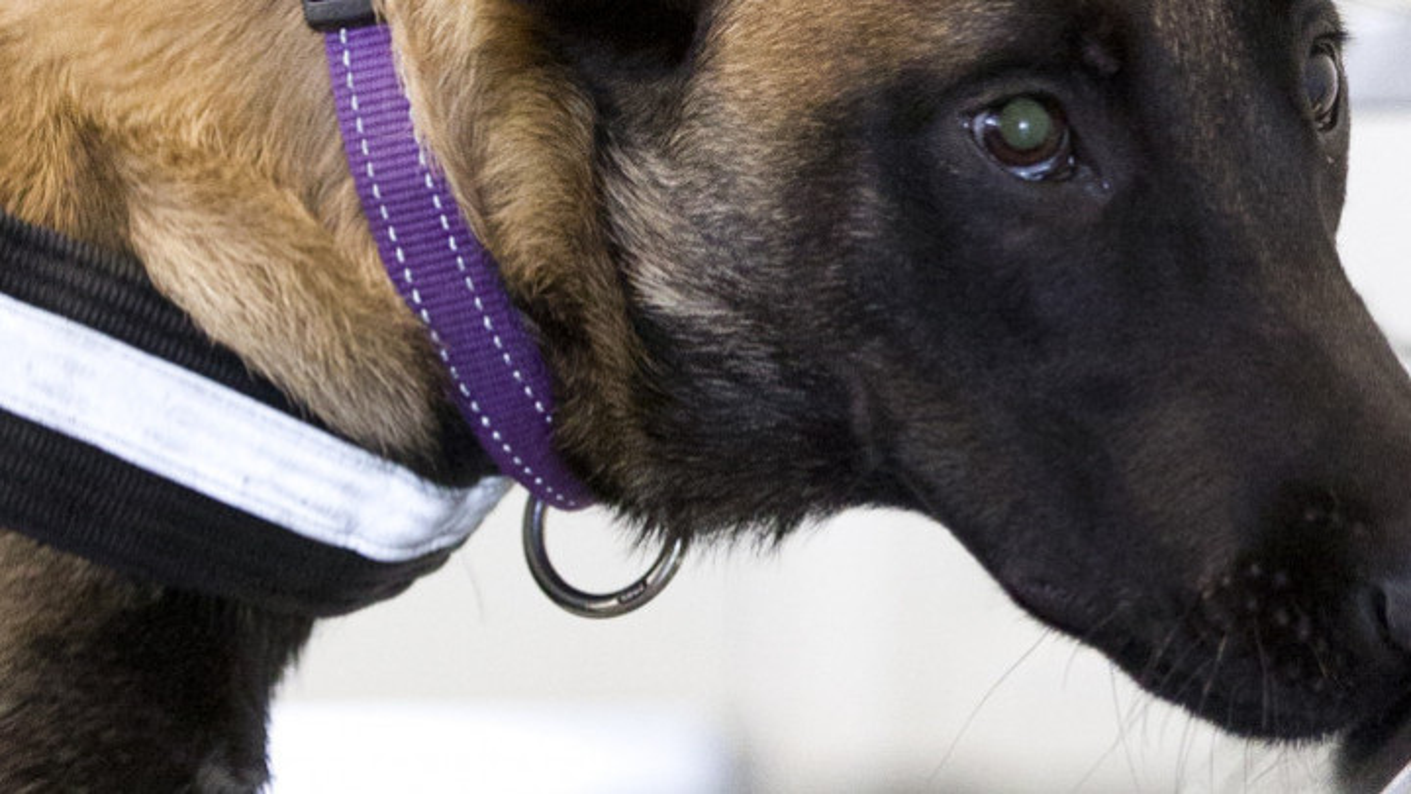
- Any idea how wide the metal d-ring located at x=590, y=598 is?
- ~3.2 cm
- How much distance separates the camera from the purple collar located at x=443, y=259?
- ~66.3 cm
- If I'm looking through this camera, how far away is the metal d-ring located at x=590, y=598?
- ~72.1 cm
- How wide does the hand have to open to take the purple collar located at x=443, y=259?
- ~1.9 cm
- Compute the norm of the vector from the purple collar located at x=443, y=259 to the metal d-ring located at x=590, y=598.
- ~9.9 cm
